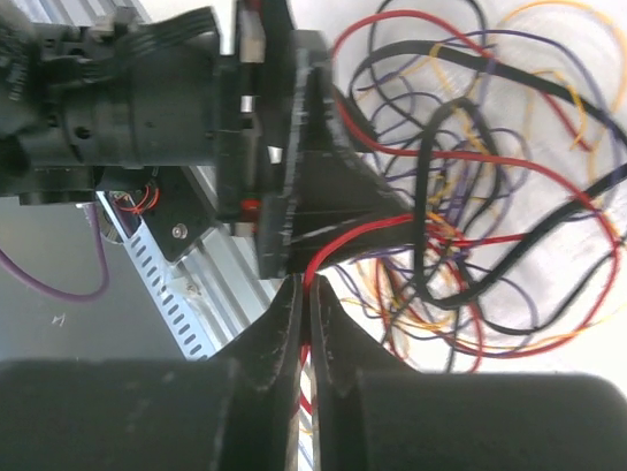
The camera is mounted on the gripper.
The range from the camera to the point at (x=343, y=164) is 175 millimeters.
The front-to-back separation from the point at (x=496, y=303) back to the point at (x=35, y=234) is 232 millimeters.
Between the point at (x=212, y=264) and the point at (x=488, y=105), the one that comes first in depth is the point at (x=488, y=105).
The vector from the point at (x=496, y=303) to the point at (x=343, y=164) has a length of 172 millimeters.
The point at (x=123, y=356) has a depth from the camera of 471 millimeters.
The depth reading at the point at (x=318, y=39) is 138 millimeters.
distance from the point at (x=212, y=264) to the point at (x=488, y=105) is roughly 254 millimeters
